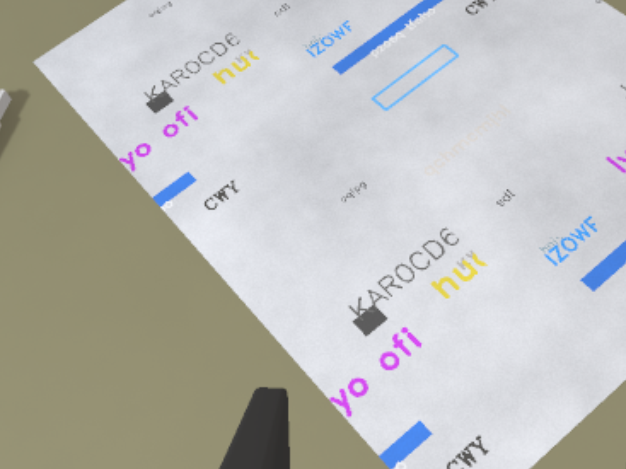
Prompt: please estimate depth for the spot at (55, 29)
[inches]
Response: The depth is 17.1 in.

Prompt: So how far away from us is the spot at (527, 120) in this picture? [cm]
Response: Maybe 35.8 cm.

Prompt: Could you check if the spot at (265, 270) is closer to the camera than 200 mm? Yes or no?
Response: No.

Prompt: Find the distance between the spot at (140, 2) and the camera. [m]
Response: Maybe 0.435 m.

